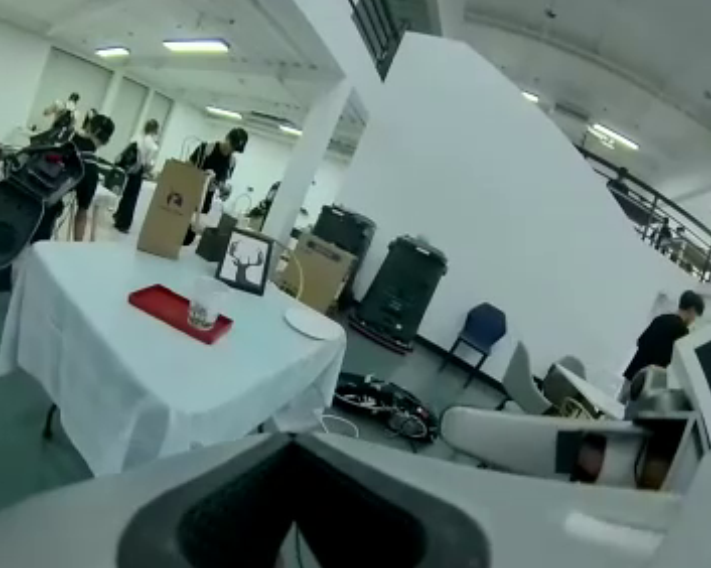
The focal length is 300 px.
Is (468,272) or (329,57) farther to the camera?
(468,272)

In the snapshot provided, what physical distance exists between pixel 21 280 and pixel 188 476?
0.79 meters

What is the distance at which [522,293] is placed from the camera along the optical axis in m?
3.19

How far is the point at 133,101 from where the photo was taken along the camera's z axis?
3989mm

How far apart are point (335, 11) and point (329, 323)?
2827mm

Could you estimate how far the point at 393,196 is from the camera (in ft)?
11.27

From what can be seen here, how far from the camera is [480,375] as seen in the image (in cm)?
328.9

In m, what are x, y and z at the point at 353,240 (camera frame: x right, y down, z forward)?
(-0.014, -0.423, 2.977)

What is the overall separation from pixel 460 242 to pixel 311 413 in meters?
2.82

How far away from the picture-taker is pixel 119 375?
1.069 feet

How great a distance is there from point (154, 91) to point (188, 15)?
8.956ft

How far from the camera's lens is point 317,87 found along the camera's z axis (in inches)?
131.48

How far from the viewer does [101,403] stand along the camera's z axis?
1.114ft

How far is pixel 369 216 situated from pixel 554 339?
8.054 ft

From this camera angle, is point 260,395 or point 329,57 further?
point 329,57

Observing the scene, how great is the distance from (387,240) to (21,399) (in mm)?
3323

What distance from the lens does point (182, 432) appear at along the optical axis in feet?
1.02

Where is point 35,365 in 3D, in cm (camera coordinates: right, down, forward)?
(-69.2, 19.0, 42.8)

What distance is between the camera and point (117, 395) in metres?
0.33

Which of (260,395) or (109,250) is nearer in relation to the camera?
(260,395)

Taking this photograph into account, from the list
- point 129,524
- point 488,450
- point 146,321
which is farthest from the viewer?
point 146,321

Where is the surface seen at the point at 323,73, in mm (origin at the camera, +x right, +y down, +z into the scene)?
(-268, -2354, 2997)

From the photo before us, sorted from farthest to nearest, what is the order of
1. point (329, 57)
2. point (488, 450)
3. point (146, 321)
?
point (329, 57) → point (146, 321) → point (488, 450)
